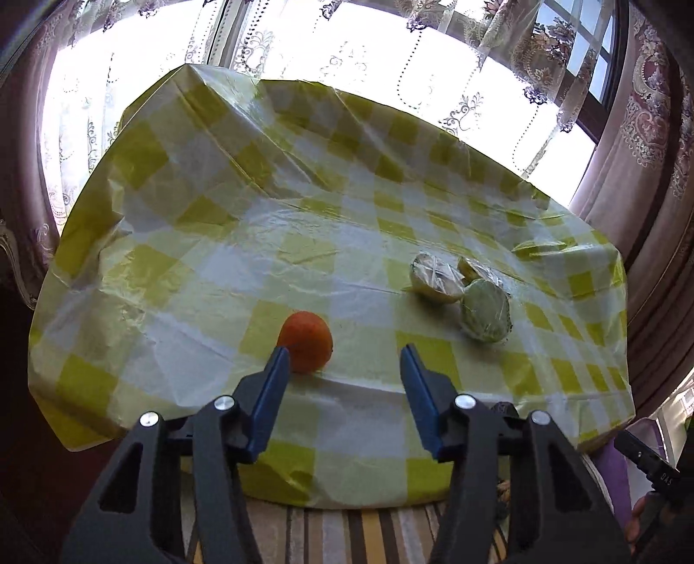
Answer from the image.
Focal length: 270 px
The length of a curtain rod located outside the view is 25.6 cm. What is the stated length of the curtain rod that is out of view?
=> 25.6 cm
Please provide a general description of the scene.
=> A robotic or hand-held gripper faces a table draped with a checked plastic covering, on which rest a round fruit and a small group of items wrapped in clear film. Behind the table, bright windows are dressed with sheer patterned curtains and heavier drapes. A striped fabric surface is visible below the table's near edge.
Is it the green-checked table at 304,226 or the orange at 305,341 that's closer to the camera?
=> the orange
distance camera point 476,135
Answer in centimeters.
=> 54 cm
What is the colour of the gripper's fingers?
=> Dark grey to black
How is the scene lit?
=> The scene is backlit by strong daylight from the windows, which appear overexposed.
